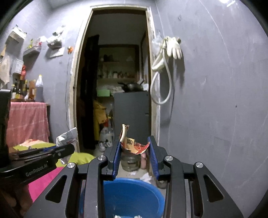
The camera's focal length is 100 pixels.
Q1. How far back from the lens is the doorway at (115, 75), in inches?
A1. 78.8 inches

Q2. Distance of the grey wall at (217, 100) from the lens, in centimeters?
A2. 33.5 centimeters

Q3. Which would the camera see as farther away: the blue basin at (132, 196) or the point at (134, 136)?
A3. the point at (134, 136)

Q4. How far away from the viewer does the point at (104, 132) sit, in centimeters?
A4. 163.4 centimeters

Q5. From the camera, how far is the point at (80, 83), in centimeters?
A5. 86.9 centimeters

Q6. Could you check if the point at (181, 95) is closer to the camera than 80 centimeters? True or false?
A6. true

